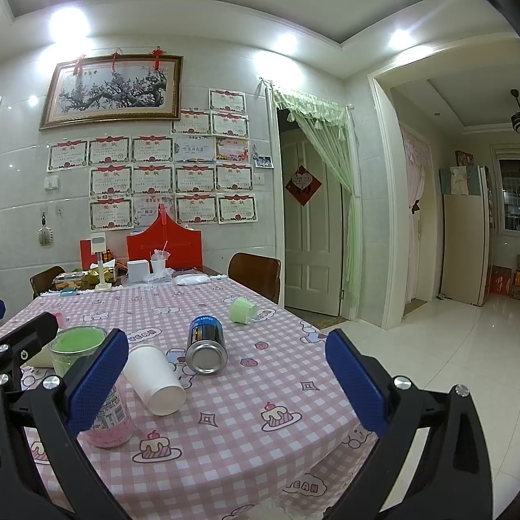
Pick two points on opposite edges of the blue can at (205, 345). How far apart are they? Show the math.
Actual size ≈ 5.5 cm
Edge pixels: (187, 345), (224, 345)
Size in the image = 224 - 187 = 37 px
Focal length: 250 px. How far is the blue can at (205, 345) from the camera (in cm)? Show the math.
Distance from the camera = focal length * actual size / size in the image = 250 * 5.5 / 37 = 37.2 cm
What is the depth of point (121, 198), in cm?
137.5
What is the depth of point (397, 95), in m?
1.73
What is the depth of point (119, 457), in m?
0.19
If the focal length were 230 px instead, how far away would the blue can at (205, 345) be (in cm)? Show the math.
Distance from the camera = focal length * actual size / size in the image = 230 * 5.5 / 37 = 34.2 cm
